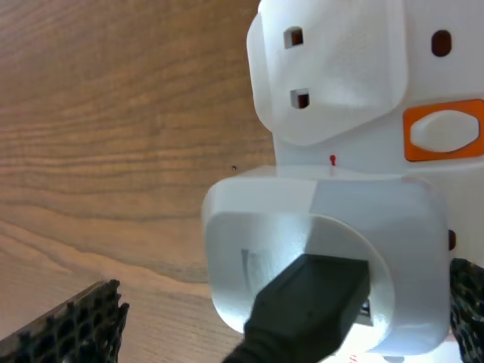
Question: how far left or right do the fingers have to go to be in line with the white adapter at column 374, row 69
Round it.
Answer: 3 centimeters to the right.

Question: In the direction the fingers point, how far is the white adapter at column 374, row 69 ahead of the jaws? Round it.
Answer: Roughly 2 centimeters.

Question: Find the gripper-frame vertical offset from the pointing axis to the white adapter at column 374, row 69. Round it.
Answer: 6 centimeters up.

